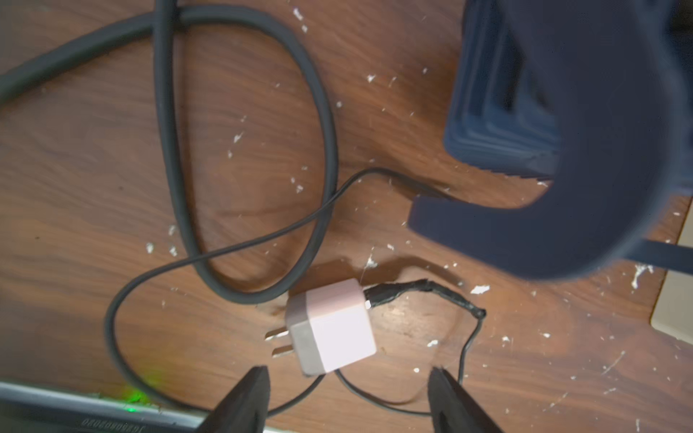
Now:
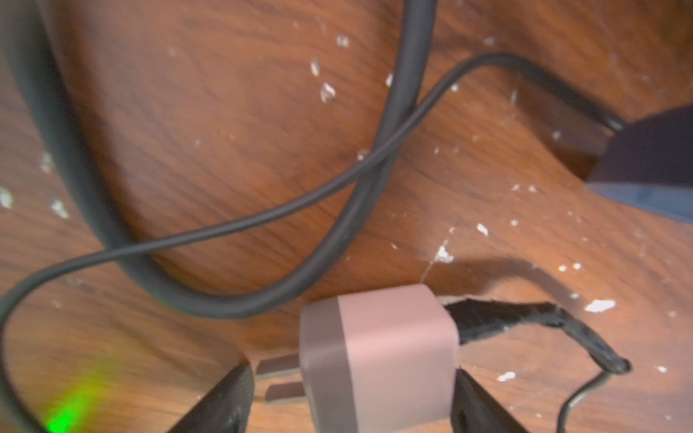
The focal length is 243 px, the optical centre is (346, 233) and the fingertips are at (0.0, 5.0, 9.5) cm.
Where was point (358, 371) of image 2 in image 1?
[316, 321]
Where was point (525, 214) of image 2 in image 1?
[413, 237]
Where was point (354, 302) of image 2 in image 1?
[314, 292]
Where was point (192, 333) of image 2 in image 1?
[231, 317]
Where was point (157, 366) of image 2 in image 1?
[210, 341]
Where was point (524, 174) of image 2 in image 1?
[406, 216]
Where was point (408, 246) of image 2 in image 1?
[350, 260]
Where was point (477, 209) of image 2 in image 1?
[384, 236]
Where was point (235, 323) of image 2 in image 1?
[253, 308]
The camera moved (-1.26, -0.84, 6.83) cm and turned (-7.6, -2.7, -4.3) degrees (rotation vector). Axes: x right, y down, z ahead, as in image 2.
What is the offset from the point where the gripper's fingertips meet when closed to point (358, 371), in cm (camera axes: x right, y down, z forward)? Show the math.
Same point in image 1: (316, 321)
Lens distortion: small
Without the rotation = (316, 321) rotated by (7.6, 2.7, 4.3) degrees = (323, 284)
Shift in y = 284 - 371 = -87 px
Pixels from centre = 284 - 233 = 51 px
Depth = (focal length × move down - pixels from centre × move ahead) / shift = (243 × (-0.84) - 51 × 6.83) / (-87) = (-204.12 - 348.33) / (-87) = -552.45 / (-87) = 6.4 cm
Right of the camera ≈ 0.3 cm
Down from the camera ≈ 3.3 cm
From the fingertips = (right, down, depth) - fingertips = (0.3, 3.3, 6.4) - (0.0, 5.0, 9.5) = (0.3, -1.7, -3.1) cm
Is that point where the fingertips would close? no
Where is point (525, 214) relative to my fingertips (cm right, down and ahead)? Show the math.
Same point in image 1: (413, 237)
Lens distortion: small
Without the rotation = (413, 237) rotated by (7.6, 2.7, 4.3) degrees = (427, 210)
Shift in x = 427 - 525 = -98 px
Pixels from centre = 427 - 346 = 81 px
Depth = (focal length × move right - pixels from centre × move ahead) / shift = (243 × (-1.26) - 81 × 6.83) / (-98) = (-306.18 - 553.23) / (-98) = -859.41 / (-98) = 8.8 cm
Right of the camera = (x - centre x) × depth / focal length = (525 - 346) × 8.8 / 243 = 6.5 cm
Down from the camera = (y - centre y) × depth / focal length = (214 - 233) × 8.8 / 243 = -0.7 cm
From the fingertips = (right, down, depth) - fingertips = (6.5, -0.7, 8.8) - (0.0, 5.0, 9.5) = (6.5, -5.7, -0.7) cm
Is that point where the fingertips would close? no
